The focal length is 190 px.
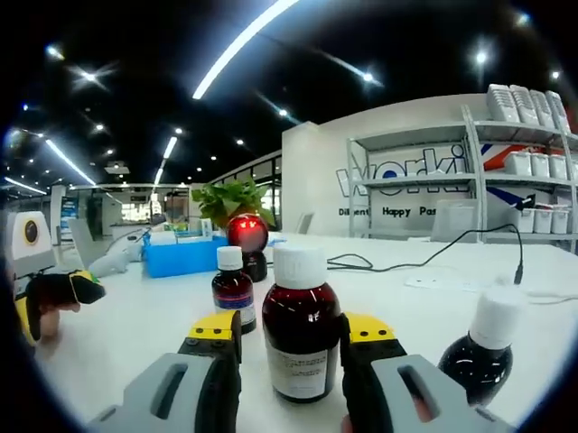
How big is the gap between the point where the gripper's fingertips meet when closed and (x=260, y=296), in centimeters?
20.1

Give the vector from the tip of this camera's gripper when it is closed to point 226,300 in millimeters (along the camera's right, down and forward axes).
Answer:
(-85, 27, 50)

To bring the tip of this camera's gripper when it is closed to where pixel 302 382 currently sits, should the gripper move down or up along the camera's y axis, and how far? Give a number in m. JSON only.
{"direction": "down", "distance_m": 0.040}

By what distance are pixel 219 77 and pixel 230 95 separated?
0.485 metres

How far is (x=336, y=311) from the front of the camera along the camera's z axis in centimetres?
9.7

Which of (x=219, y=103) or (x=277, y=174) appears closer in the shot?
(x=219, y=103)

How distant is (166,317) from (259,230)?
23.8 centimetres

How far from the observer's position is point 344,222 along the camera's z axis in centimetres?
278.5

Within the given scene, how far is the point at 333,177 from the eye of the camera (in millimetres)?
2884

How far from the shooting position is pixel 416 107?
1927 mm

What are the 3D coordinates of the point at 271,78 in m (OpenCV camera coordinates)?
(-0.373, -2.111, 2.210)

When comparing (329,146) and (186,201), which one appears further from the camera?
(186,201)

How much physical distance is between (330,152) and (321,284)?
3.091m

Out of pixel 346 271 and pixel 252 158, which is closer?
pixel 346 271

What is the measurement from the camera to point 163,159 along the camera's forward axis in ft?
14.410

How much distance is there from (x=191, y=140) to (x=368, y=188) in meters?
4.053

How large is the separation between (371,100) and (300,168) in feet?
5.374

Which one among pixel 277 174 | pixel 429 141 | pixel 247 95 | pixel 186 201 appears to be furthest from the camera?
pixel 186 201

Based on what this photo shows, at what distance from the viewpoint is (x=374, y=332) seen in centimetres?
7.5

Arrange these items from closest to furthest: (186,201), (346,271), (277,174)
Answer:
(346,271), (277,174), (186,201)

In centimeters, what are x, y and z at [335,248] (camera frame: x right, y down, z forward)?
(14.9, 10.4, 72.5)

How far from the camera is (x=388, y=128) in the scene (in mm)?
2256

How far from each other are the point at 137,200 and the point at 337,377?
682.3 centimetres

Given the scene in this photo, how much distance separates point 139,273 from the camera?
0.346m

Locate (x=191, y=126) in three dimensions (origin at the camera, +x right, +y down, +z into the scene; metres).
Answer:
(-2.231, -2.007, 3.227)

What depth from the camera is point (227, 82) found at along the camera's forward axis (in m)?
2.182

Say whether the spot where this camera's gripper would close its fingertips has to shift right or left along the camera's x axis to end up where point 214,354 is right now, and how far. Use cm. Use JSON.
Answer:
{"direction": "left", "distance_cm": 4.4}
